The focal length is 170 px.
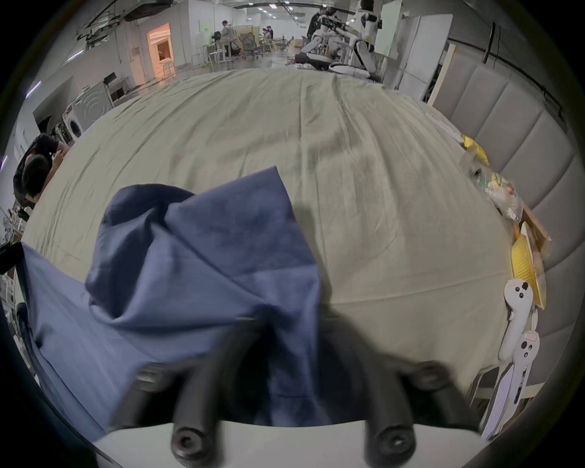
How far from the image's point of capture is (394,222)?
5.83 inches

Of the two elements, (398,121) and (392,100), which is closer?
(398,121)

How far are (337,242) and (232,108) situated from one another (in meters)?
0.289

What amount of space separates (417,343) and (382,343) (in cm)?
3.7

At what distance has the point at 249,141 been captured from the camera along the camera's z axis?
0.189m

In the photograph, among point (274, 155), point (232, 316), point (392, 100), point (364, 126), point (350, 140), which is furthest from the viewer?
point (392, 100)

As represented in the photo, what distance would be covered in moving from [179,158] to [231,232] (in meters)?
0.147

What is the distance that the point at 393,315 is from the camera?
0.109 meters

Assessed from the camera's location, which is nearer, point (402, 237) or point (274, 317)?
point (274, 317)

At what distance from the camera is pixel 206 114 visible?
0.750 ft

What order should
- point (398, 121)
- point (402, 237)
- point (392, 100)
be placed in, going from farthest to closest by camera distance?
point (392, 100)
point (398, 121)
point (402, 237)

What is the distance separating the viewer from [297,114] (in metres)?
0.231

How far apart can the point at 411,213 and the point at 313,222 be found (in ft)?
0.362

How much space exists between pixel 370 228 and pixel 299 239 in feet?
0.229

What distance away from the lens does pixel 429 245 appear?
139 mm

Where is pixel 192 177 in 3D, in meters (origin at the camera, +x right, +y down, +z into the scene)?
(-0.106, -0.060, 0.157)

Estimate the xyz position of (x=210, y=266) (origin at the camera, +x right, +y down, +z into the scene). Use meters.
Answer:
(-0.058, 0.023, 0.112)

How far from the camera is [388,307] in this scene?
112mm

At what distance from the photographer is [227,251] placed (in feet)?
0.372

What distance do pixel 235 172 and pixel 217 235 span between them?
81mm

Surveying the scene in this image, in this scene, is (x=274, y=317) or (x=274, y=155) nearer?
(x=274, y=317)

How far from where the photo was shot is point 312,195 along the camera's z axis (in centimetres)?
15.4

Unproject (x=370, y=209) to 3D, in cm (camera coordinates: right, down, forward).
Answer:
(7.3, -2.4, 15.2)
